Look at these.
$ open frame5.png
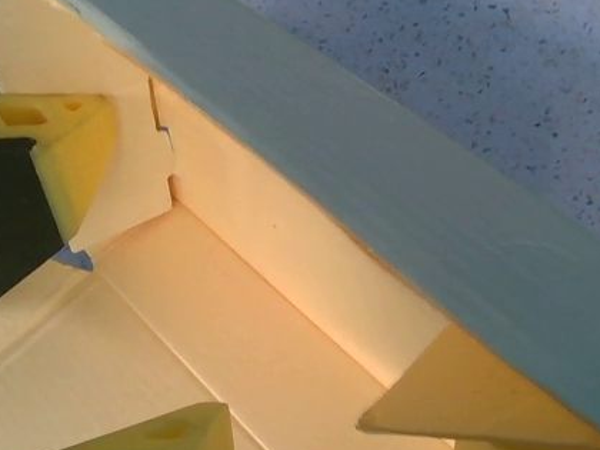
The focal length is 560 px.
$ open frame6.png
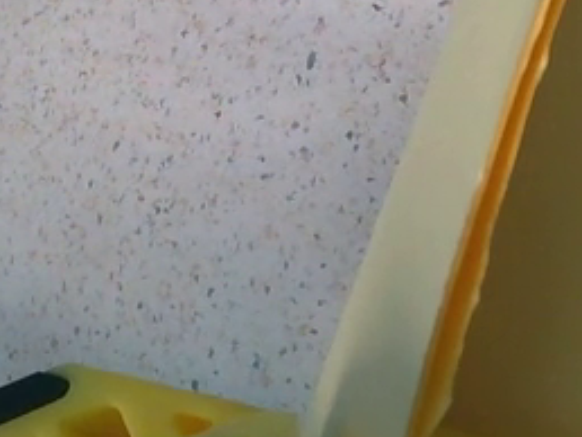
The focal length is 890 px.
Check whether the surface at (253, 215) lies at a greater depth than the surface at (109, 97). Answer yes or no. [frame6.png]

no

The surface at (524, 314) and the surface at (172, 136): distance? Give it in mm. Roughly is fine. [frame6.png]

About 222 millimetres.

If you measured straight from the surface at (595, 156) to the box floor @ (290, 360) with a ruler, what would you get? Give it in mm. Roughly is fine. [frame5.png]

I'd say 154 millimetres.

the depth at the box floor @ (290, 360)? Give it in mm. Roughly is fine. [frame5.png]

Roughly 182 millimetres from the viewpoint.

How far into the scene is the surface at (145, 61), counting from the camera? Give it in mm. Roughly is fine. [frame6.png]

I'd estimate 320 millimetres.

